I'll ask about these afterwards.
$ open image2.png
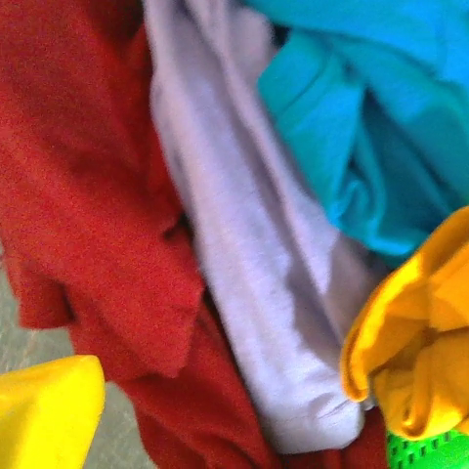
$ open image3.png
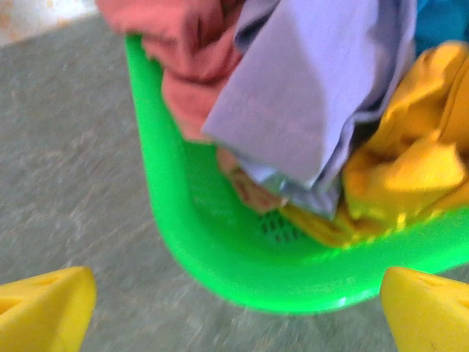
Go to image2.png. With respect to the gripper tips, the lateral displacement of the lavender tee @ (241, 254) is 2.2cm to the left.
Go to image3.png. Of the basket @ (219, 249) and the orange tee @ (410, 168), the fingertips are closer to the basket.
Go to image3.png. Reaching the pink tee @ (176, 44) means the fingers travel 3.5cm to the left, 6.8cm up and 10.5cm forward.
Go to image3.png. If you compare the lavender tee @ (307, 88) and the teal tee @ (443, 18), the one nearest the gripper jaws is the lavender tee.
